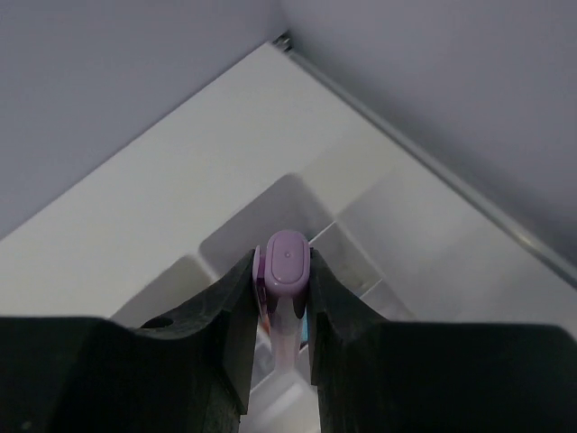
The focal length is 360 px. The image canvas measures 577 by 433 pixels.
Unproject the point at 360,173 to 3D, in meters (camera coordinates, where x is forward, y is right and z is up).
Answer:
(0.403, 0.072, 0.046)

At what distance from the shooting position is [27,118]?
41.3cm

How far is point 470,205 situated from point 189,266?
278 millimetres

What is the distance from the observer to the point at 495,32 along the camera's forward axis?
26.1 cm

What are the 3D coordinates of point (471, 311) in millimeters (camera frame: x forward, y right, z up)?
(317, 159, -88)

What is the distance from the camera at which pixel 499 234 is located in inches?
13.31

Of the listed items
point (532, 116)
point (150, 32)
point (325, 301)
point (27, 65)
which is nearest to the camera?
point (325, 301)

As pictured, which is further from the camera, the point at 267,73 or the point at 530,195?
the point at 267,73

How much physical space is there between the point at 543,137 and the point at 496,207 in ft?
0.298

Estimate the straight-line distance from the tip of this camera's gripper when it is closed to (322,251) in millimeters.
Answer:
138

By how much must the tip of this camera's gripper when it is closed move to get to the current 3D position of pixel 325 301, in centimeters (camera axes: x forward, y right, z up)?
(-5.8, 1.3, -0.4)

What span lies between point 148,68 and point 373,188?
330 millimetres

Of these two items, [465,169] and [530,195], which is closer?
[530,195]

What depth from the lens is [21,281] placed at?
45.5 cm

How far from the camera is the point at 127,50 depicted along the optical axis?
429 mm

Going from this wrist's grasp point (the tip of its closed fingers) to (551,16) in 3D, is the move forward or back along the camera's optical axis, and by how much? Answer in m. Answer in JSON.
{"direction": "forward", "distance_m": 0.073}

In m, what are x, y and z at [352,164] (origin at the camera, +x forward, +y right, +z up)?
(0.410, 0.065, 0.057)

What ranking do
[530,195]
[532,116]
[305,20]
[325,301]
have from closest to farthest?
[325,301] → [532,116] → [530,195] → [305,20]

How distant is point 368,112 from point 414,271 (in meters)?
0.215

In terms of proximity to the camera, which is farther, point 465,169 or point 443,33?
point 465,169

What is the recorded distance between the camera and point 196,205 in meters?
0.439

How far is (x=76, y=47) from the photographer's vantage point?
0.394m

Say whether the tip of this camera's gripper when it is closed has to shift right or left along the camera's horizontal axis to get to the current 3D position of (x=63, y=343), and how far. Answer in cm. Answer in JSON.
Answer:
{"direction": "left", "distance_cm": 1.6}

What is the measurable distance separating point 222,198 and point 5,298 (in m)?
0.310

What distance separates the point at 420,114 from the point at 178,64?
1.071 ft

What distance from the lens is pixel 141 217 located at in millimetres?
451

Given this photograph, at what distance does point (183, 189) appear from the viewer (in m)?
0.454
